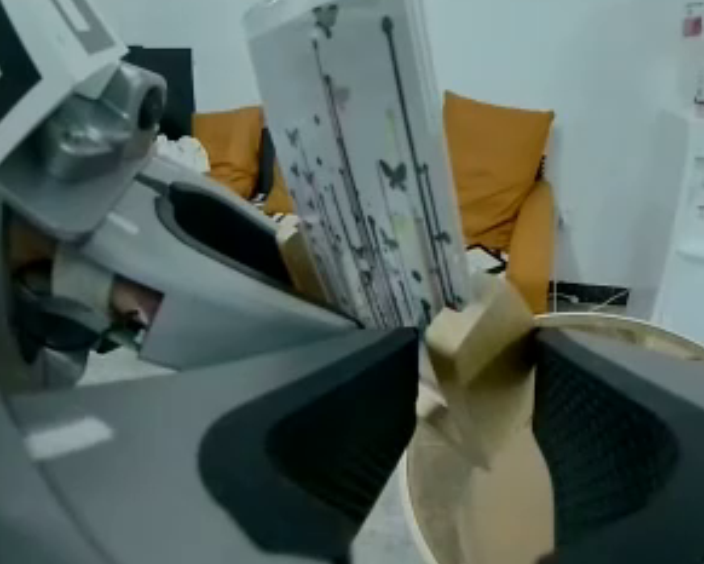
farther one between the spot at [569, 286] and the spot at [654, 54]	The spot at [569, 286].
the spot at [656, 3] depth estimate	0.61 m.
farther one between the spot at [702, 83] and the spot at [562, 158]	The spot at [562, 158].
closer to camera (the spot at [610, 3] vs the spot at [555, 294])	The spot at [610, 3].
